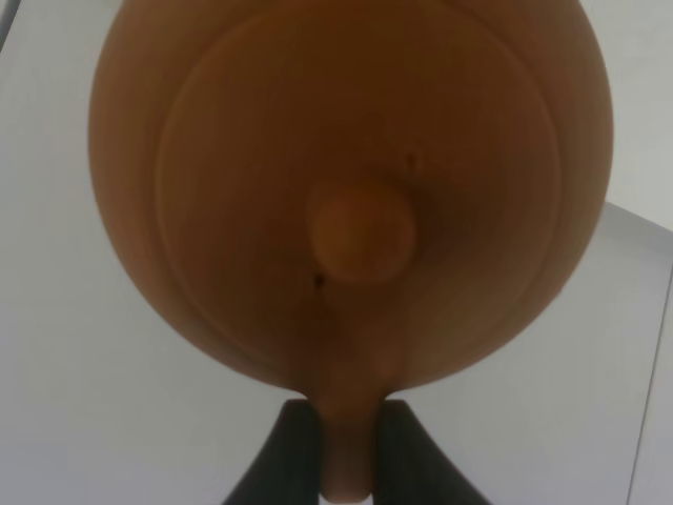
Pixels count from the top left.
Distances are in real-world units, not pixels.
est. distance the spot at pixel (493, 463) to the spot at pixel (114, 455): 0.189 m.
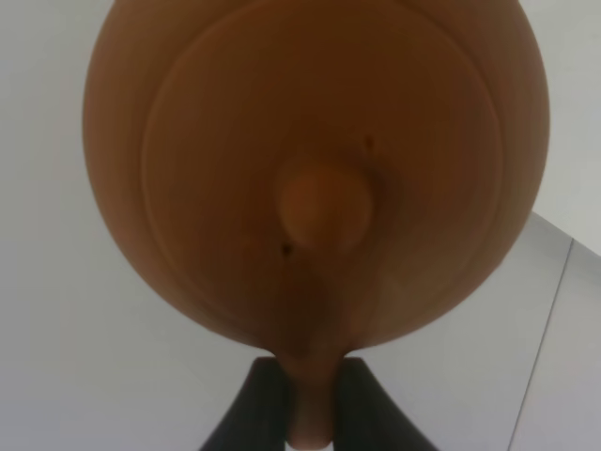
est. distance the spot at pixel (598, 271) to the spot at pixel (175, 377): 0.245 m.
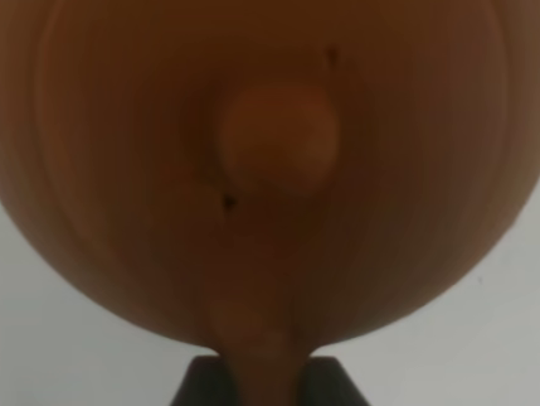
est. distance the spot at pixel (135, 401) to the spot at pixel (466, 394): 0.100 m.
